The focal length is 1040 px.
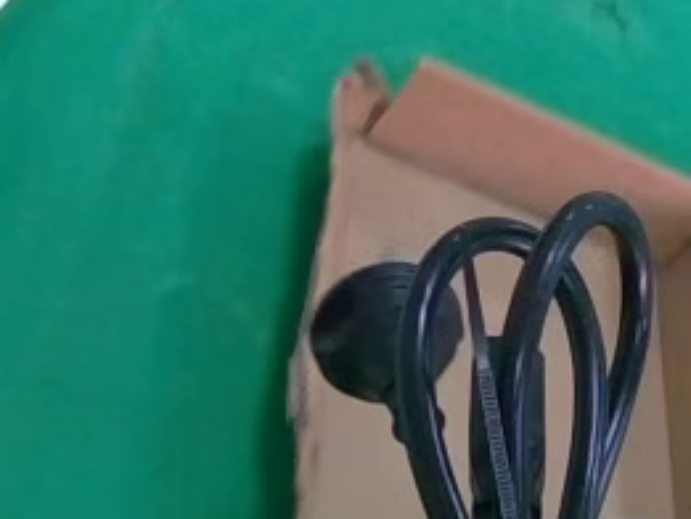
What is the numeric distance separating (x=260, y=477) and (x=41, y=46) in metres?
0.190

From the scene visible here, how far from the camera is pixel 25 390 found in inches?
14.04

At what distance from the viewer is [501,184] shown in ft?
1.592

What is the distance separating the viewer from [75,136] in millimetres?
411

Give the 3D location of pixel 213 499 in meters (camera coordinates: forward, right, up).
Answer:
(0.366, -0.046, -0.084)

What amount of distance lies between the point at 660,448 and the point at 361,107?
20.8cm

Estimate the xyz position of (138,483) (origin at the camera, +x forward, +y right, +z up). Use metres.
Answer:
(0.358, -0.070, -0.076)

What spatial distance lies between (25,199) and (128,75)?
0.075 meters

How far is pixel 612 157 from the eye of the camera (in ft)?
1.537

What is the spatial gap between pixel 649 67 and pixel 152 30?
305 millimetres

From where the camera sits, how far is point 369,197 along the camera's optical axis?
457mm

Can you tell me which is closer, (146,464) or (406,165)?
(146,464)

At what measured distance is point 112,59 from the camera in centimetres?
43.3

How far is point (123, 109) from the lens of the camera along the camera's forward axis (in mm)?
427

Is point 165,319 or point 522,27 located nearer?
point 165,319

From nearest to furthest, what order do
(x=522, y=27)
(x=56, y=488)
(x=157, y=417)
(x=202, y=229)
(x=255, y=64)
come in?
(x=56, y=488) → (x=157, y=417) → (x=202, y=229) → (x=255, y=64) → (x=522, y=27)

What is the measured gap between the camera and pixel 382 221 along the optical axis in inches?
17.89
